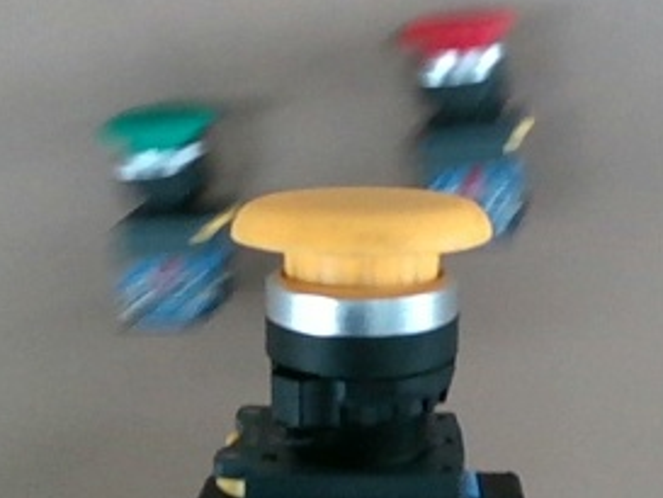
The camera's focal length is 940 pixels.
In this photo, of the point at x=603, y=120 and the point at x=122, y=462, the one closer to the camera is the point at x=603, y=120.
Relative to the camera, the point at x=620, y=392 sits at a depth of 36.7 centimeters.
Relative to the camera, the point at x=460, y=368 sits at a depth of 37.6 centimeters.
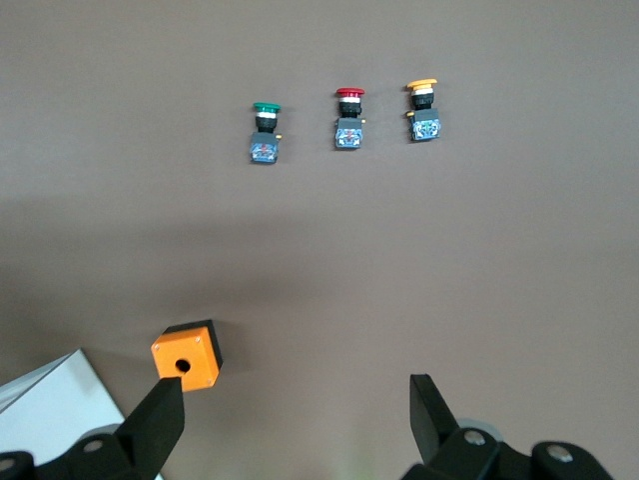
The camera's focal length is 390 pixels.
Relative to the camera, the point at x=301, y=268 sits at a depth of 58.0 centimeters.
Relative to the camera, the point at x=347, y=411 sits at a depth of 63.0 centimeters.
